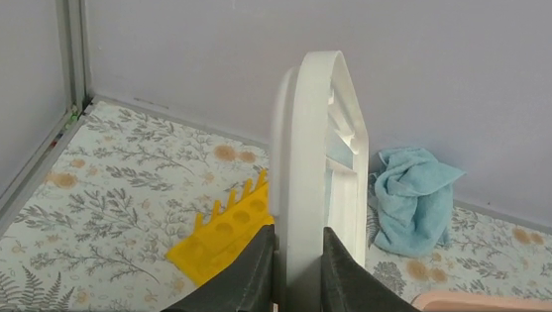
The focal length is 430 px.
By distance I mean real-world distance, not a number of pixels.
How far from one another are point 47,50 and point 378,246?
59.7 cm

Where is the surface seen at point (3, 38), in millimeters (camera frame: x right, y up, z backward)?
(-335, 145, -555)

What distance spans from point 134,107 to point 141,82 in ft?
0.166

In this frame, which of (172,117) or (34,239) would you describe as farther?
(172,117)

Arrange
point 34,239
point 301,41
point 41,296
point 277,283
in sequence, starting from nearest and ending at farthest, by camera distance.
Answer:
point 277,283 < point 41,296 < point 34,239 < point 301,41

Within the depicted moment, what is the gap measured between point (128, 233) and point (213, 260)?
0.422ft

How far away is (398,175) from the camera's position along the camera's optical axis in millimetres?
752

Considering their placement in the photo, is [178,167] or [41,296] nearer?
[41,296]

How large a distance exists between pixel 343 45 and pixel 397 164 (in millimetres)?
242

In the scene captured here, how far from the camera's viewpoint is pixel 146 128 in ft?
2.495

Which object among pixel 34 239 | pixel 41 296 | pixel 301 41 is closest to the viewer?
pixel 41 296

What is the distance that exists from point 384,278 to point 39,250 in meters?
0.495

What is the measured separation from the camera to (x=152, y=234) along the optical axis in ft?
2.021

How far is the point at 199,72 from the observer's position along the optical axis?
734 millimetres

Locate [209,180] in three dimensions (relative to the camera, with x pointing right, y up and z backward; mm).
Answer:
(-108, -42, -715)

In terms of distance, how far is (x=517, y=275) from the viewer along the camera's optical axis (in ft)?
2.439

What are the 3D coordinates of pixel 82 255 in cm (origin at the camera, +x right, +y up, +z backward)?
(-25.3, -13.1, -56.9)

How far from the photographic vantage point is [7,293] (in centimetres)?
51.3

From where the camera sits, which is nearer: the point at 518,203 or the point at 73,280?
the point at 73,280

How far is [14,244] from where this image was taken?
55.7 centimetres

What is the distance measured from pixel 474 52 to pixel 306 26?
10.23 inches

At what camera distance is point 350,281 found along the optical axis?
0.300 feet

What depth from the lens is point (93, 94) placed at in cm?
79.6
